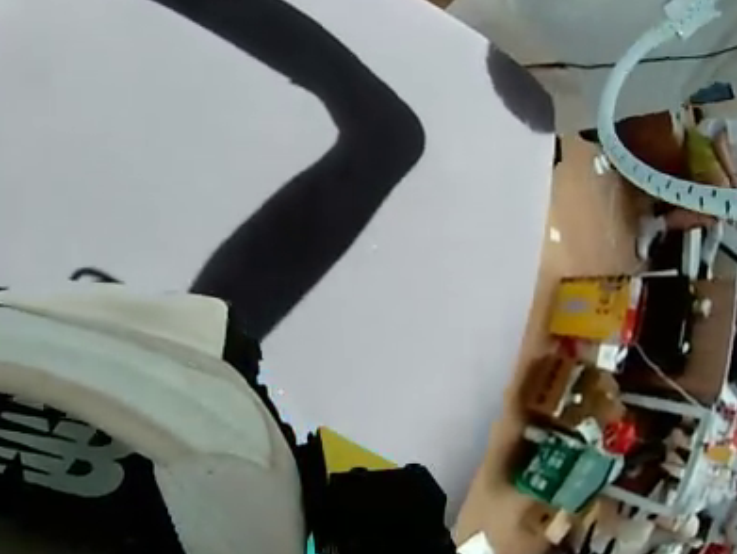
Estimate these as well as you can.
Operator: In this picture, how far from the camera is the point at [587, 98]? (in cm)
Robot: 68.2
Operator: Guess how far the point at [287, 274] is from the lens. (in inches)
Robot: 16.0
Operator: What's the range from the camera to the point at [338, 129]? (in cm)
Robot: 43.3
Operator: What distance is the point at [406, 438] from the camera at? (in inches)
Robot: 18.4
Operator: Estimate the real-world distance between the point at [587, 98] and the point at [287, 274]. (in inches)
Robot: 28.1
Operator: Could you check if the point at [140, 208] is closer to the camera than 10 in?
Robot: No
